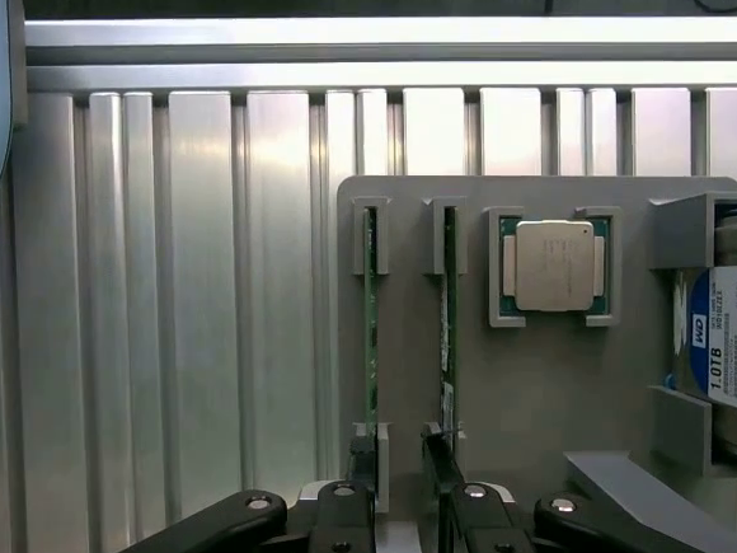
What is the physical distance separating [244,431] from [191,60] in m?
0.193

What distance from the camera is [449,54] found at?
0.864 ft

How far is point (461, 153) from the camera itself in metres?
0.259

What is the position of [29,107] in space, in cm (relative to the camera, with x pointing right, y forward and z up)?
(-17.0, 25.5, 8.5)

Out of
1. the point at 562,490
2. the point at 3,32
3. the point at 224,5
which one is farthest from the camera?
the point at 224,5

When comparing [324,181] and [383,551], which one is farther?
[324,181]

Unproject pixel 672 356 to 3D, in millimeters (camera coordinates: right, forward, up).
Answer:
(154, 248, -41)

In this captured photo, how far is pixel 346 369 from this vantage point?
0.253 m

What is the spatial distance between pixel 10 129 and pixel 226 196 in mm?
95

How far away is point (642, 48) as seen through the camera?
10.37 inches

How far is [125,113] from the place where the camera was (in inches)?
10.13

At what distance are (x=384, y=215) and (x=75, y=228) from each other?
0.158 metres

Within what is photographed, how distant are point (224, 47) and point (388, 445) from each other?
0.218 m

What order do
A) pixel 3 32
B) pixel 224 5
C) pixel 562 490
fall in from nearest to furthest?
1. pixel 3 32
2. pixel 562 490
3. pixel 224 5

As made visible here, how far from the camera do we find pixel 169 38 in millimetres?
258

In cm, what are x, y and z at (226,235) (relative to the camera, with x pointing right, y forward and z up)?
(-7.2, 25.7, 2.1)

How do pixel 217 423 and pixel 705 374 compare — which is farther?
pixel 217 423

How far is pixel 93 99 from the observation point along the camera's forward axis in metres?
0.256

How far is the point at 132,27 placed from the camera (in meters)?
0.257

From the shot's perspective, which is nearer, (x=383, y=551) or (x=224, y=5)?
(x=383, y=551)

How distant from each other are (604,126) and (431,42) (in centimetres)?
10.0

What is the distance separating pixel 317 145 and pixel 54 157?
0.133m

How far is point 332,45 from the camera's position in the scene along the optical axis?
26.0 centimetres
